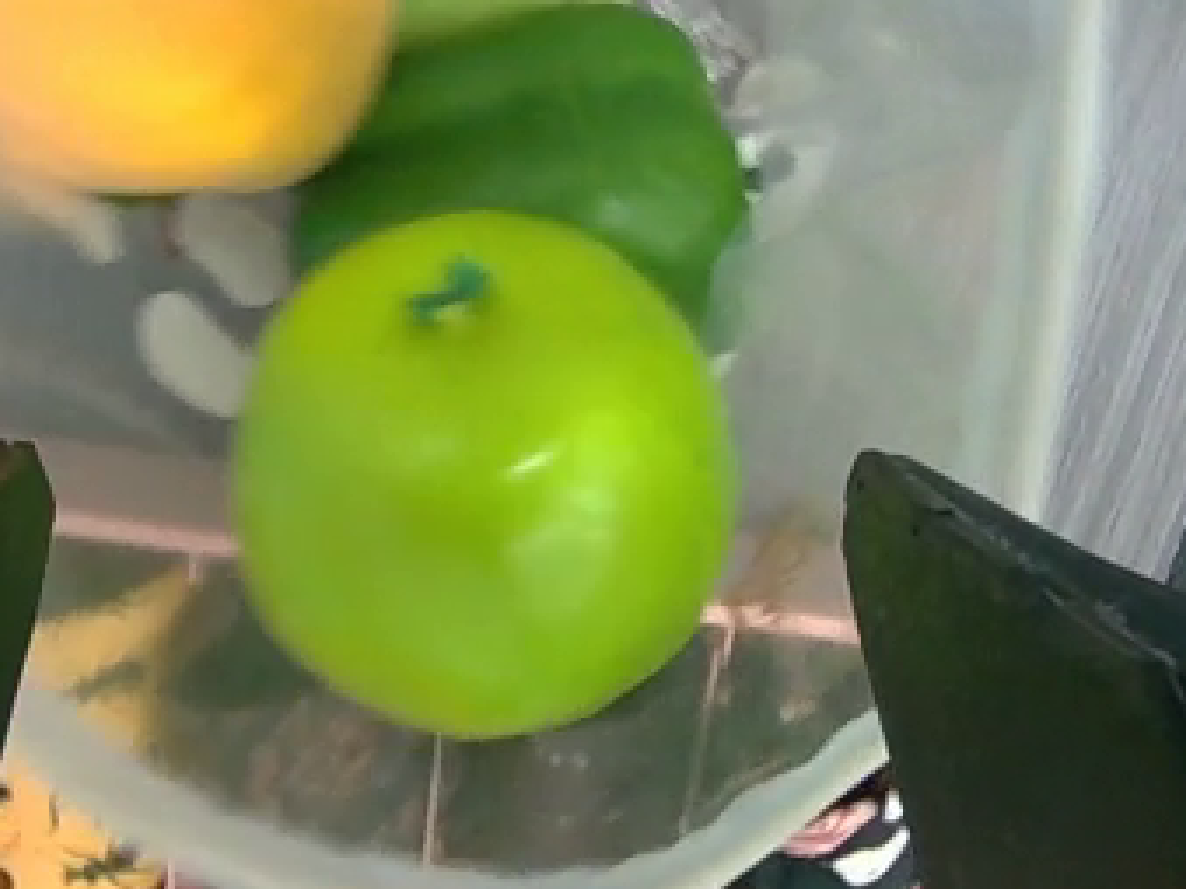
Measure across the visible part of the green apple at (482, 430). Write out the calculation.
True span ≈ 7.5 cm
Opposite edges: (482, 211), (482, 736)
Apparent span = 736 − 211 = 525 px
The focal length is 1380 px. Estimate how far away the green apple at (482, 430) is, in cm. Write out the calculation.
Distance = focal length × true span ÷ apparent span = 1380 × 7.5 ÷ 525 = 19.7 cm
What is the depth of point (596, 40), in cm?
25.9
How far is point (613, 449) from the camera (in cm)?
18.6
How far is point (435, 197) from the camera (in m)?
0.248
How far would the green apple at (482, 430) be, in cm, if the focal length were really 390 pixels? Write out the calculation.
Distance = focal length × true span ÷ apparent span = 390 × 7.5 ÷ 525 = 5.6 cm
